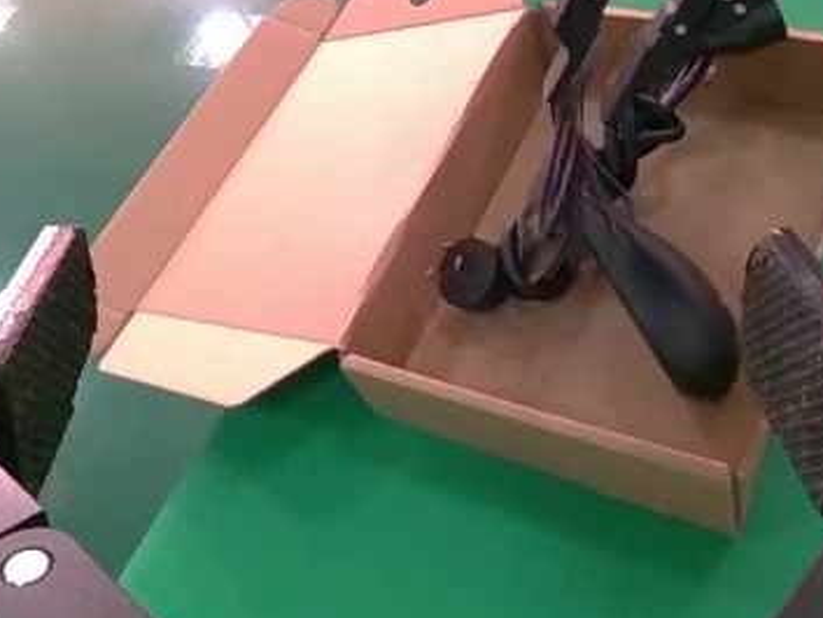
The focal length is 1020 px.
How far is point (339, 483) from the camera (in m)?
0.487
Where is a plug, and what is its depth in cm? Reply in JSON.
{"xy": [465, 269], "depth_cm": 50.7}
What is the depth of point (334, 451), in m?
0.499
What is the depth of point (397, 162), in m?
0.578
